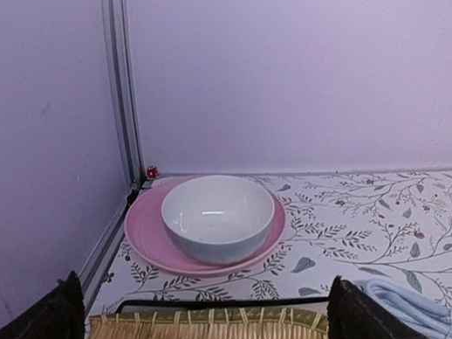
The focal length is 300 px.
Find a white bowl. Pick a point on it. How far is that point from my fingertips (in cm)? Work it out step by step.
Where the fingertips would meet: pixel (205, 300), depth ≈ 9.4 cm
White bowl: pixel (218, 217), depth ≈ 33.3 cm
Ahead = object depth − fingertip depth = 33.3 − 9.4 = 23.9 cm
Right of the fingertips ≈ 1.5 cm
Down from the fingertips ≈ 2.5 cm
Total distance = √(ahead² + right² + down²) = √(23.9² + 1.5² + 2.5²) = 24.1 cm
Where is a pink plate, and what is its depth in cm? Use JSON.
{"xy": [150, 243], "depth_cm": 32.3}
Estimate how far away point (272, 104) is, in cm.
47.4
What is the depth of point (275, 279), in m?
0.287
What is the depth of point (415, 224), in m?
0.332
